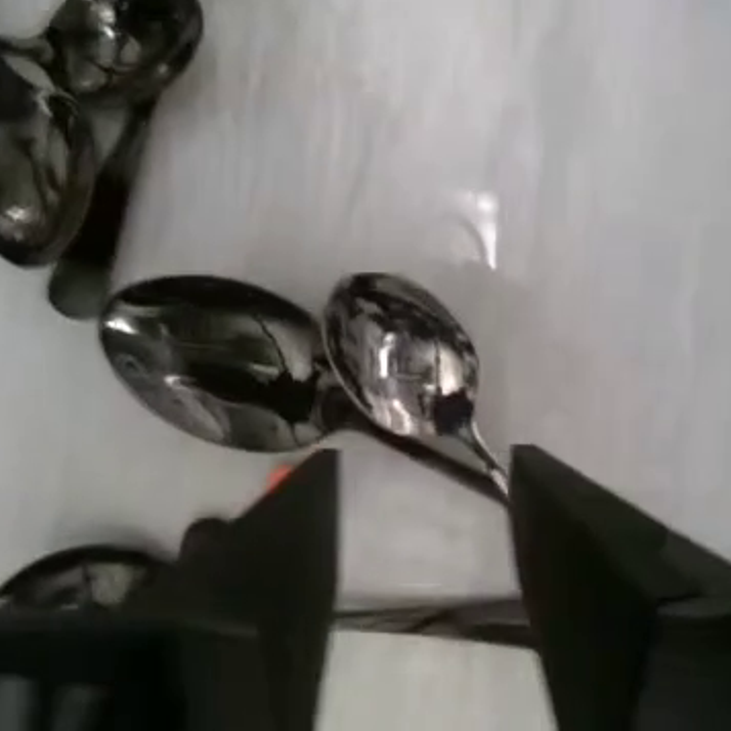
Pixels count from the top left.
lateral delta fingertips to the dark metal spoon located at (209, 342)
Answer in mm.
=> Left 46 millimeters.
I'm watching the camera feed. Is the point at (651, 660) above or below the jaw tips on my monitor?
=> Below.
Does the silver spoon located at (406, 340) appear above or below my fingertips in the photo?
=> Above.
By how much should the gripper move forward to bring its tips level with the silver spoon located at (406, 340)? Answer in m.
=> 0.047 meters.
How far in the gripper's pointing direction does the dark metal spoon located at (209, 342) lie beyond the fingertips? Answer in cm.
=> 6.6 centimeters.
